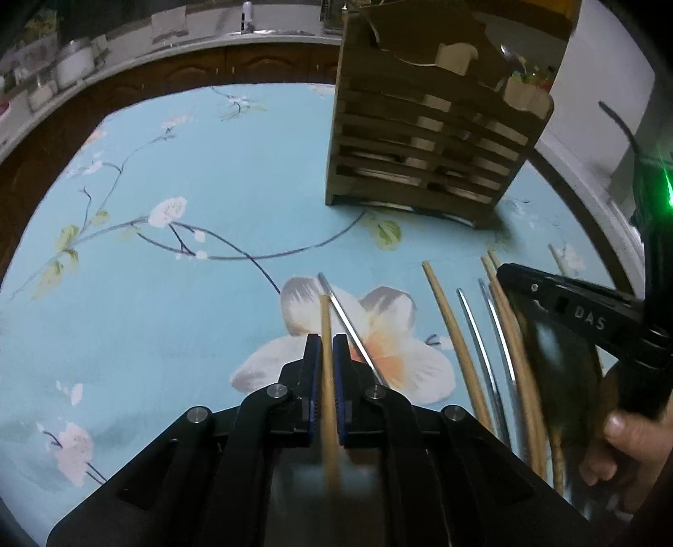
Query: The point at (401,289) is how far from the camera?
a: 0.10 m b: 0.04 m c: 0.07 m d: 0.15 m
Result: d
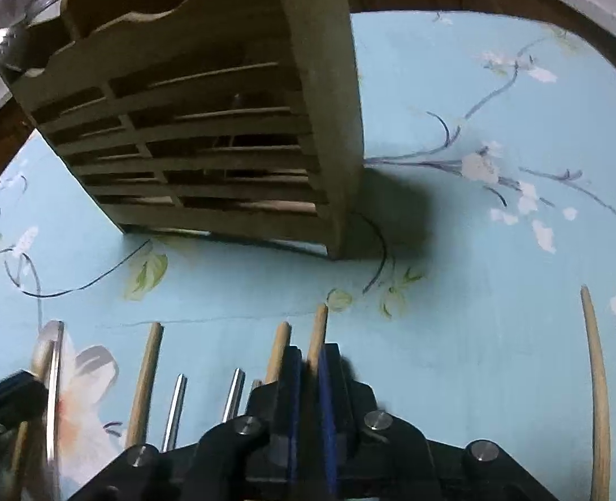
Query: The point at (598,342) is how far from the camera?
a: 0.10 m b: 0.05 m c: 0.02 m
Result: a
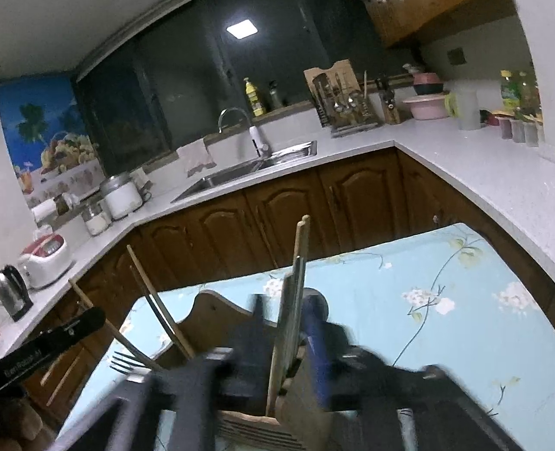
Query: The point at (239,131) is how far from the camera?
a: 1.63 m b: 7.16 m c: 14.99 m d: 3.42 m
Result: a
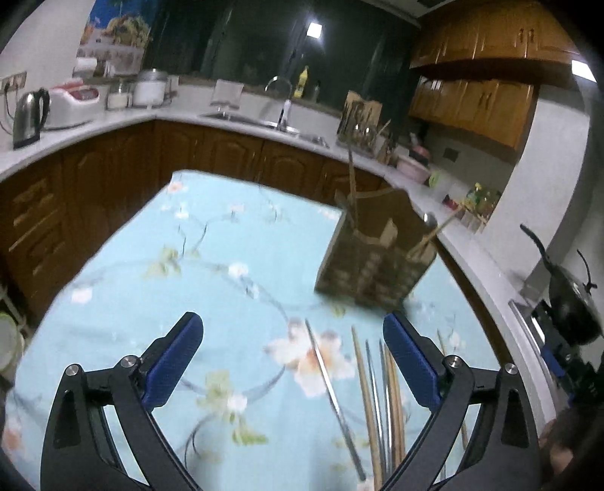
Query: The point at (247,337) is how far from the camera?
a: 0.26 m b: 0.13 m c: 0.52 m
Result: a
